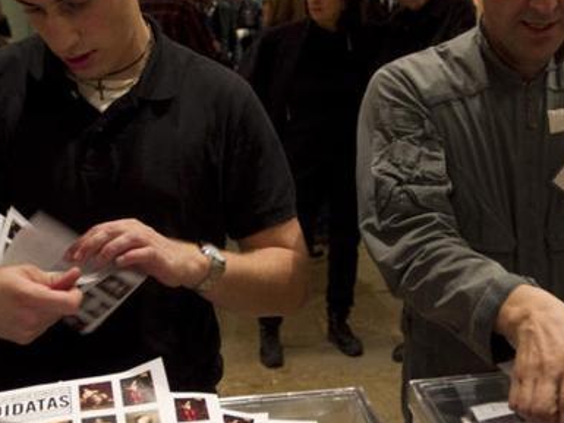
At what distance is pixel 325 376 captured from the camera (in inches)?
147

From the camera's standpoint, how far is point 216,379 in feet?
5.00

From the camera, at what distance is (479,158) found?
154 cm

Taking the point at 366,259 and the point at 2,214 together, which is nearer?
the point at 2,214

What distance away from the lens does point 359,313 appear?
4513mm

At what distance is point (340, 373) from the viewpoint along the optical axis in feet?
12.3

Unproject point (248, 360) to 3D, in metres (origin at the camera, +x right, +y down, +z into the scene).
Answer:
(-0.15, 0.68, 3.96)

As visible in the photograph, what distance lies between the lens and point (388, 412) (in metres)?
3.35

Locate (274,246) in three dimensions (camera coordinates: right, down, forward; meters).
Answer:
(-0.01, 0.06, 1.44)

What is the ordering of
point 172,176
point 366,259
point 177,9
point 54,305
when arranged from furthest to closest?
point 366,259 → point 177,9 → point 172,176 → point 54,305

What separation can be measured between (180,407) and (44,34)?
63 centimetres

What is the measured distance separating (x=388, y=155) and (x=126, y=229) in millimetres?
543

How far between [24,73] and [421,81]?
2.22 feet

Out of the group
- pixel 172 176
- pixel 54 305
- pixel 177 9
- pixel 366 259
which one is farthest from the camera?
pixel 366 259

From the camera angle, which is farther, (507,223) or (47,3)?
(507,223)

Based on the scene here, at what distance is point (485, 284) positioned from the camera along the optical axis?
1.27 meters

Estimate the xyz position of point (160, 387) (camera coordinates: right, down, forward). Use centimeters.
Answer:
(-15, 22, 108)

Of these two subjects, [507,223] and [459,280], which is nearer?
[459,280]

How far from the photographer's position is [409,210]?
1.47 m

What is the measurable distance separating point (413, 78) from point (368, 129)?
0.13 meters

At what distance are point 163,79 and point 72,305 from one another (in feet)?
1.51

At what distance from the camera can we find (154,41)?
1.50 m

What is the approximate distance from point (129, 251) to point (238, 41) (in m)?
5.73
